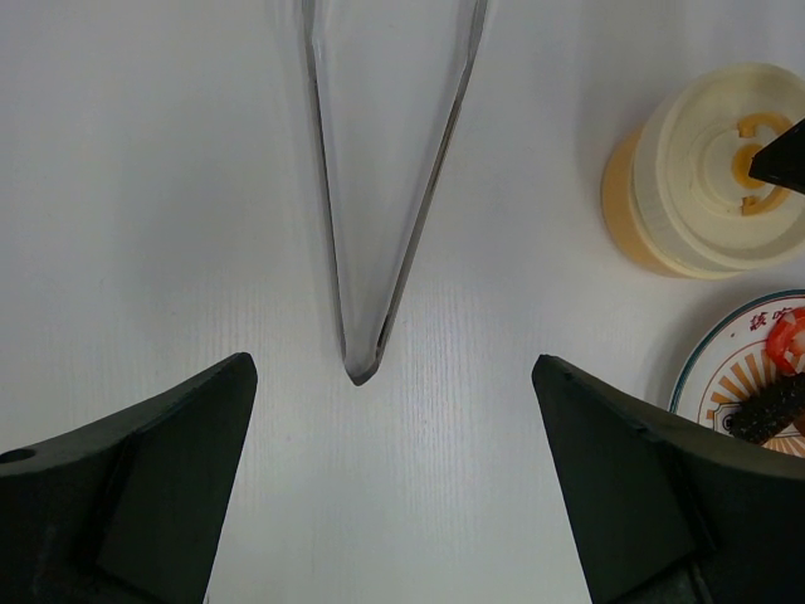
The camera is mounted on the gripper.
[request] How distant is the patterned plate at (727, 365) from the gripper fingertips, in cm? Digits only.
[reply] 31.4
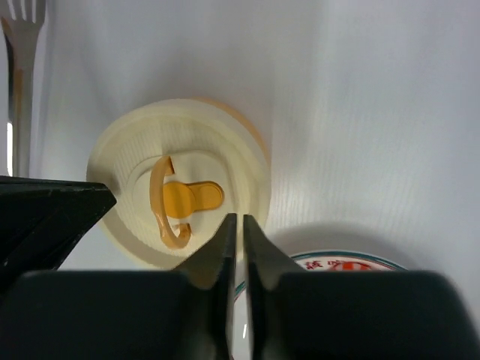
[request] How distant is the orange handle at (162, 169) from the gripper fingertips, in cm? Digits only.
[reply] 5.7
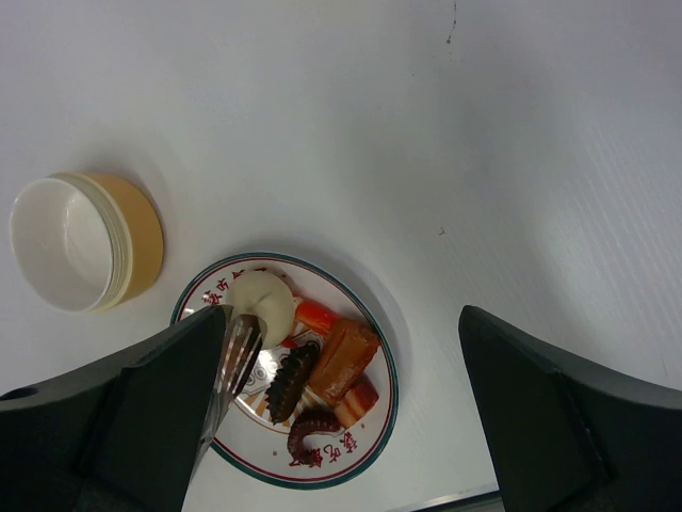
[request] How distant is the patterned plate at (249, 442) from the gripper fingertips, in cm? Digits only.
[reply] 26.6
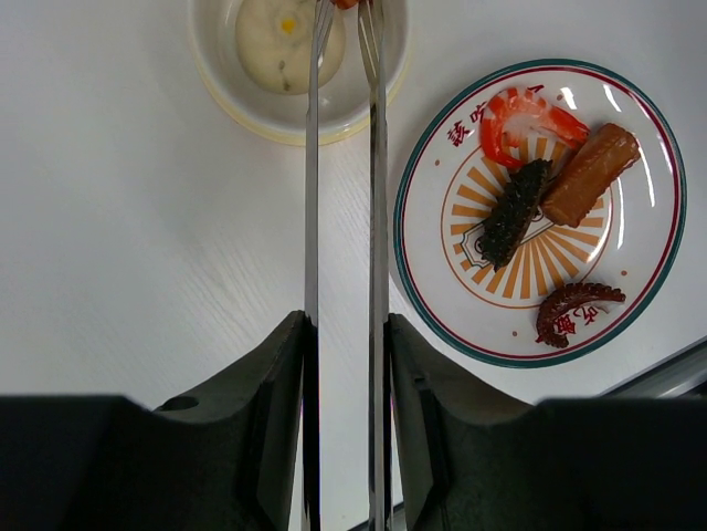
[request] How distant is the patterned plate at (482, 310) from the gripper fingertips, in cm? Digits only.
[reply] 18.0
